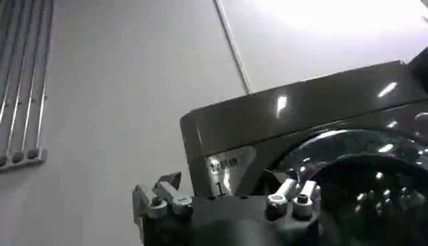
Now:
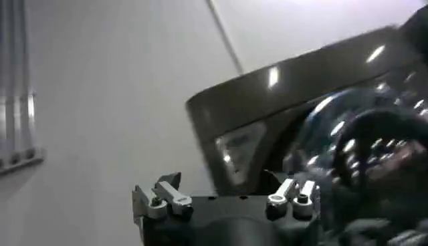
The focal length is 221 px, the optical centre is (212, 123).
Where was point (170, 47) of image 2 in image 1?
[181, 64]
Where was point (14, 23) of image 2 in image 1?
[41, 30]
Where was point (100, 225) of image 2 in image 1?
[88, 235]
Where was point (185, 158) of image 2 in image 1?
[183, 174]
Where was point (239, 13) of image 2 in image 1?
[251, 37]
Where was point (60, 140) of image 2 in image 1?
[63, 143]
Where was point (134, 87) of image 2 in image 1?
[141, 99]
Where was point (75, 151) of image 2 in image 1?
[76, 156]
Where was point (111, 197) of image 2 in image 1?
[103, 207]
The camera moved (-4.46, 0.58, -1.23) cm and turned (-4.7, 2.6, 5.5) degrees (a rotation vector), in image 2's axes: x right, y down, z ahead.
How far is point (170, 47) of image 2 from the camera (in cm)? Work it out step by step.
In image 1: (181, 64)
Lens distortion: small
Corrected for the turn = (181, 64) rotated by (4.7, -2.6, -5.5) degrees = (163, 47)
Parallax in x = 163 - 170 = -7 px, too small to triangulate
Depth ≈ 156.9 cm
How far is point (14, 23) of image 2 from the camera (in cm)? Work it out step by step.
In image 1: (41, 30)
Lens distortion: small
Corrected for the turn = (41, 30) rotated by (4.7, -2.6, -5.5) degrees = (8, 23)
Parallax in x = 8 - 14 = -6 px, too small to triangulate
Depth ≈ 162.6 cm
